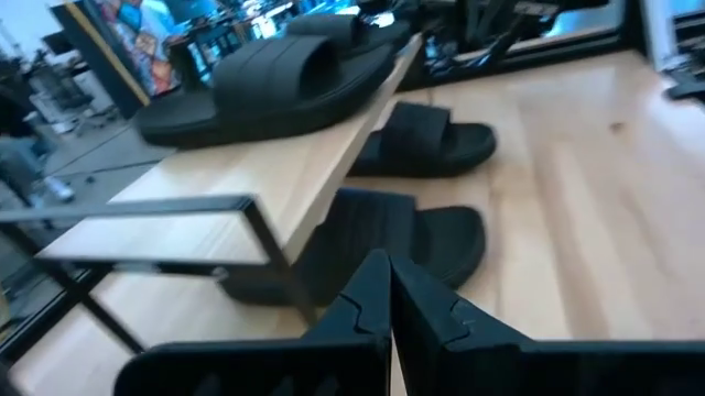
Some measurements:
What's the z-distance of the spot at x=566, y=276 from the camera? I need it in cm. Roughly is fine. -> 29 cm
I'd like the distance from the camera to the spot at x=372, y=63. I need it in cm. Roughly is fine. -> 29 cm
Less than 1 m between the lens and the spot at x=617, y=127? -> Yes
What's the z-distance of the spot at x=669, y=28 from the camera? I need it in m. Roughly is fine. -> 0.53 m
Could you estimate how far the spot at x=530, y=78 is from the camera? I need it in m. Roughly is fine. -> 0.64 m
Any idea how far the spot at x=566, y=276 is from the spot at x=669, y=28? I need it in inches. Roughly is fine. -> 20 in
